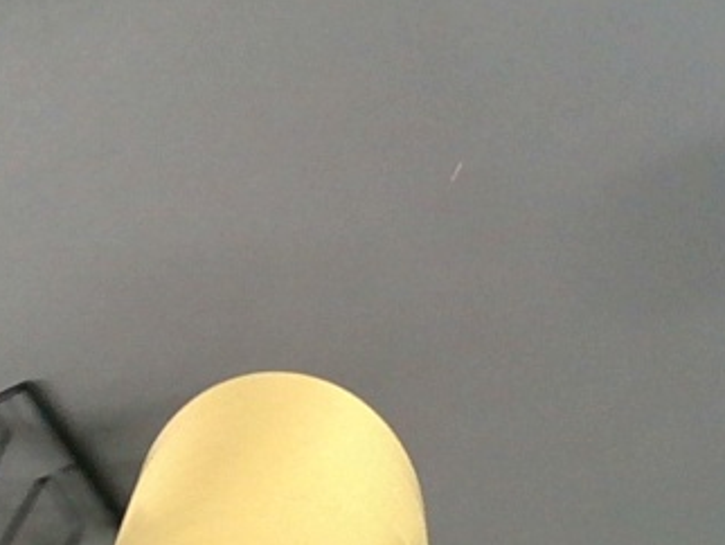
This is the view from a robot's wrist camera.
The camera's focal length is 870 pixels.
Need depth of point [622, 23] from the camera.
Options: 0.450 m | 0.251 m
0.450 m
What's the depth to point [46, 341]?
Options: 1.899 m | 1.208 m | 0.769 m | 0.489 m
0.489 m
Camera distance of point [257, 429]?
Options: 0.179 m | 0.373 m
0.179 m
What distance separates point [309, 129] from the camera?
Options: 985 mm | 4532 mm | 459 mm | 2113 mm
459 mm
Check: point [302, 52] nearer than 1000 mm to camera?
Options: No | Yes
Yes
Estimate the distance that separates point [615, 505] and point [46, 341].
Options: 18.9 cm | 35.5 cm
35.5 cm
